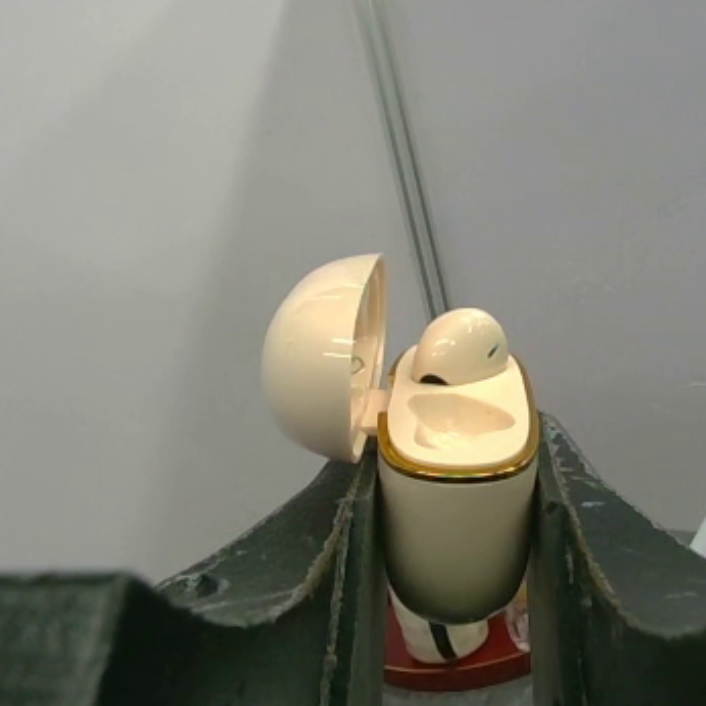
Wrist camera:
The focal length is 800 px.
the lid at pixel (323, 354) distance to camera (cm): 13.2
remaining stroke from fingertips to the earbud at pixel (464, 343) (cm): 0.8
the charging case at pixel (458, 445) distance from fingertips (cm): 2.3
